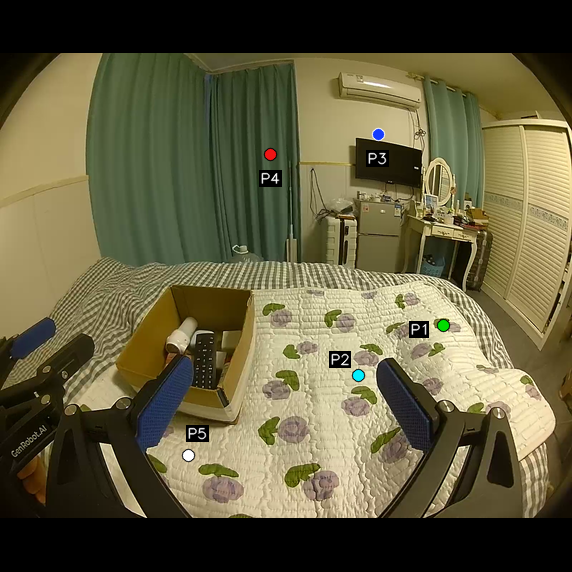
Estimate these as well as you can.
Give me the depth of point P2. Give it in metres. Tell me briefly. It's about 0.37 m away.
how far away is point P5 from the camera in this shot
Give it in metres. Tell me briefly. The depth is 0.22 m.
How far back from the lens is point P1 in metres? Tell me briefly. About 0.39 m.
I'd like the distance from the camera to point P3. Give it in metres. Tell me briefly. Depth: 1.66 m.
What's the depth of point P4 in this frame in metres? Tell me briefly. The camera is 1.97 m from point P4.
